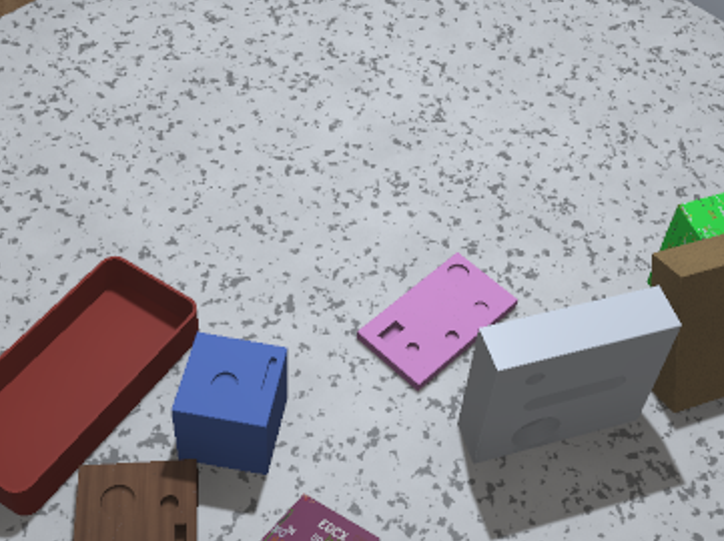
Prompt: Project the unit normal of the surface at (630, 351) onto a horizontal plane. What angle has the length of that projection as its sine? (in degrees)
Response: 90°.

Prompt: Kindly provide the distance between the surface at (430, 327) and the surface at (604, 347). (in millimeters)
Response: 185 millimeters.

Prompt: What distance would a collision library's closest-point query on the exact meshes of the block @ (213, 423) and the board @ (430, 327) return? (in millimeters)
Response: 79 millimeters.

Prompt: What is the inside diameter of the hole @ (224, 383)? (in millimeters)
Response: 19 millimeters.

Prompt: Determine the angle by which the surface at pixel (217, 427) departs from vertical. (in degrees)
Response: 2°.

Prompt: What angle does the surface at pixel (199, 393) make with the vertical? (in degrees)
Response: 90°.

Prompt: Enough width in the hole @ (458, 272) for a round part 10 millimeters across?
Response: Yes.

